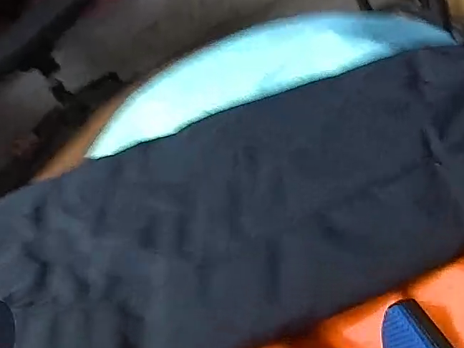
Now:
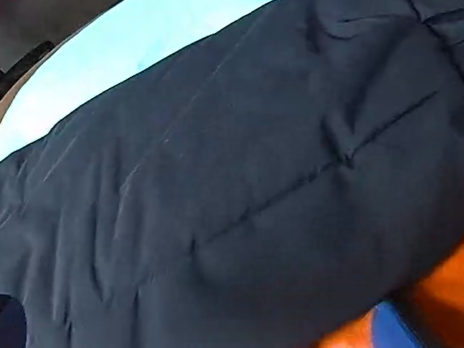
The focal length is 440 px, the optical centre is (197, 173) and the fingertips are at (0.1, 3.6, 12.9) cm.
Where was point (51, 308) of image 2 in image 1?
[189, 253]
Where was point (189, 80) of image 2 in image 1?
[315, 101]
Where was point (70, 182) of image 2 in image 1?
[203, 165]
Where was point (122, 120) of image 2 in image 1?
[253, 125]
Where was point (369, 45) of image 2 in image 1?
[453, 89]
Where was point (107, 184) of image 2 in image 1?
[244, 166]
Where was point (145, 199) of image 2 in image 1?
[283, 176]
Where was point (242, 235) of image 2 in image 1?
[364, 201]
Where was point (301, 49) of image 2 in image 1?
[404, 88]
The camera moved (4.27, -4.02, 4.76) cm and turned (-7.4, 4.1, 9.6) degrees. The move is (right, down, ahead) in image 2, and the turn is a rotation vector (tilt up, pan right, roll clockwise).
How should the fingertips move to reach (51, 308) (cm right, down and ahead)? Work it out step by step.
Match in image 1: (189, 253)
Lens distortion: too large to triangulate
Estimated depth ≈ 16.5 cm
Right of the camera ≈ -5.9 cm
Down from the camera ≈ 5.5 cm
Offset = (right, down, depth) - fingertips = (-5.9, 5.5, 16.5) - (0.1, 3.6, 12.9) = (-6.0, 1.9, 3.6) cm
Between the fingers? no
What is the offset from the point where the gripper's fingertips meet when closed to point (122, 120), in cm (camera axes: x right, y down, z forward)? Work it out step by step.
Match in image 1: (253, 125)
Lens distortion: small
With the camera's turn undone = (253, 125) rotated by (7.4, -4.1, -9.6) degrees = (209, 61)
Shift in x = 209 - 122 = 87 px
Pixels from centre = 209 - 197 = 12 px
Depth = (focal length · move right - pixels from centre · move ahead) / shift = (440 · 4.27 - 12 · 4.76) / 87 = (1878.8 - 57.12) / 87 = 1821.68 / 87 = 20.9 cm
Right of the camera = (x - centre x) · depth / focal length = (122 - 197) · 20.9 / 440 = -3.6 cm
Down from the camera = (y - centre y) · depth / focal length = (120 - 173) · 20.9 / 440 = -2.5 cm
Offset = (right, down, depth) - fingertips = (-3.6, -2.5, 20.9) - (0.1, 3.6, 12.9) = (-3.7, -6.1, 8.0) cm
Between the fingers? no
